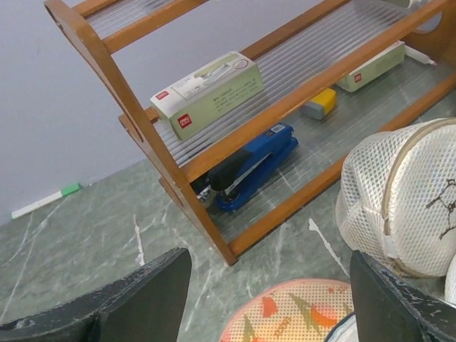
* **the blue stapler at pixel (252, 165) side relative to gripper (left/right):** left
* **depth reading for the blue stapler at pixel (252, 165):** 20.6 inches
